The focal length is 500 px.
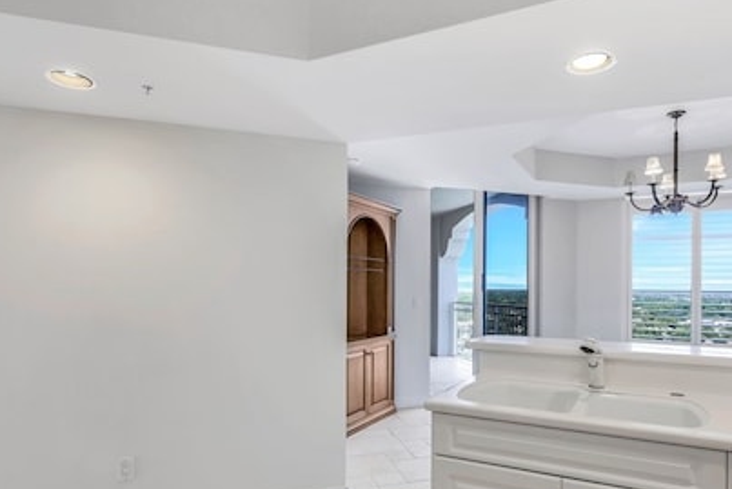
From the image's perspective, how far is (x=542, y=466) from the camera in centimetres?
155

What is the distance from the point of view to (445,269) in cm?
924

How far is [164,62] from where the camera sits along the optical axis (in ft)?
6.83

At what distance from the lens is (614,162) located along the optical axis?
514cm

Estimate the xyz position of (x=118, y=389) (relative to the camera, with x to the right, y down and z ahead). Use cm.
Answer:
(-129, 78, 270)

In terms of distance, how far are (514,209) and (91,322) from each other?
180 inches

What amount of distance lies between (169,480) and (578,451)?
7.33ft

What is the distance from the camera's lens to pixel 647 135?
4.26 m

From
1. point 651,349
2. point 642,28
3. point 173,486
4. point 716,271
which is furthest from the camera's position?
point 716,271

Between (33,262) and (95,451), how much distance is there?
1013mm

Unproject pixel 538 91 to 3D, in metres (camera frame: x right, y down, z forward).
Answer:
(0.77, -0.67, 2.20)

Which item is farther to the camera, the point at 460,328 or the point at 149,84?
the point at 460,328

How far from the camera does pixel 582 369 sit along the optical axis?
204cm

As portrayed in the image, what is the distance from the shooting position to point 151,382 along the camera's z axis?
2746 mm

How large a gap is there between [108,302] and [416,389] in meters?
3.37

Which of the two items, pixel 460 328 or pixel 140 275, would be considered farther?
pixel 460 328

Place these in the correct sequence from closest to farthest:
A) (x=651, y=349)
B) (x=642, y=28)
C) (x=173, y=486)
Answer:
(x=642, y=28) < (x=651, y=349) < (x=173, y=486)

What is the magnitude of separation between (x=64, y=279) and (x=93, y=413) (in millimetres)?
710

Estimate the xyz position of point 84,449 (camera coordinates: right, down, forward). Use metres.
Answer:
(-1.44, 1.08, 2.64)

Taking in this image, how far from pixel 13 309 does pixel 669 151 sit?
5.41 meters

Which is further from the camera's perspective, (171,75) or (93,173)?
(93,173)

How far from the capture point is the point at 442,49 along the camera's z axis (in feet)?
6.08

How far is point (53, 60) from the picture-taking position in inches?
83.3
